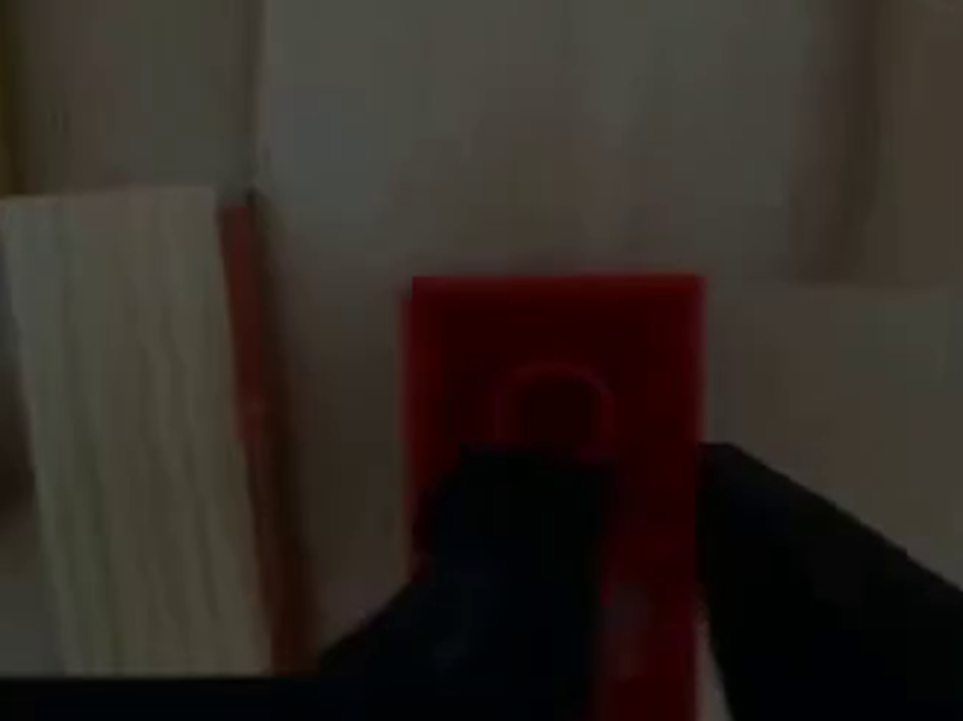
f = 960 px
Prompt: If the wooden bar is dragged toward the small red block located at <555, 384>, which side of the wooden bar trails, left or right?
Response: left

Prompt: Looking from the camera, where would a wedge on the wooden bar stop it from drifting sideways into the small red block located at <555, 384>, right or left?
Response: right

